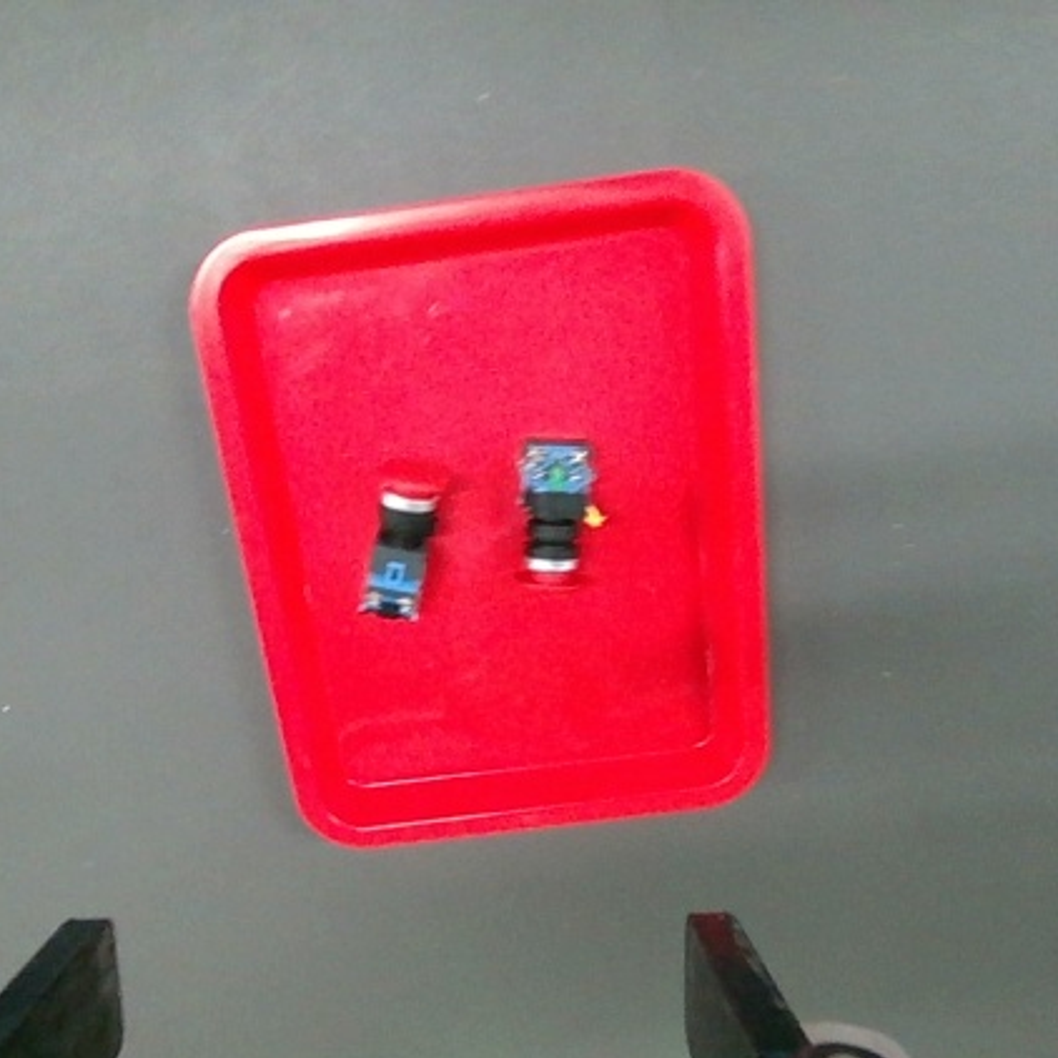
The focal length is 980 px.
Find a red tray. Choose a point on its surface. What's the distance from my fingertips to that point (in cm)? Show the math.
Where the fingertips would meet: at (405, 979), depth ≈ 16.4 cm
Red tray: at (384, 349), depth ≈ 49.4 cm
Ahead = object depth − fingertip depth = 49.4 − 16.4 = 33.0 cm
Right of the fingertips ≈ -3.1 cm
Down from the fingertips ≈ -19.6 cm
Distance = √(ahead² + right² + down²) = √(33.0² + (-3.1)² + (-19.6)²) = 38.5 cm
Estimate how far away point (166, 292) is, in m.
0.485
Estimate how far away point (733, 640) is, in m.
0.528
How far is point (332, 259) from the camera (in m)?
0.473
